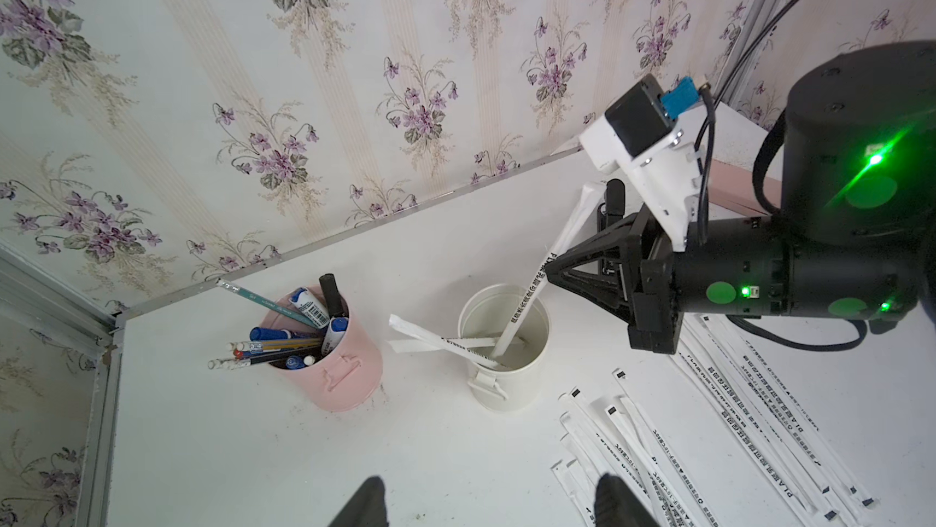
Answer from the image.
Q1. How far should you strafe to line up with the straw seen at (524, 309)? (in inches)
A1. From here, 1.0 inches to the right.

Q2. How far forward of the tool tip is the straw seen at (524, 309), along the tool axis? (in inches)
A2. 9.9 inches forward.

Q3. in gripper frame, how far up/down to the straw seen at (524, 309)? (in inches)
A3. Move 3.8 inches down.

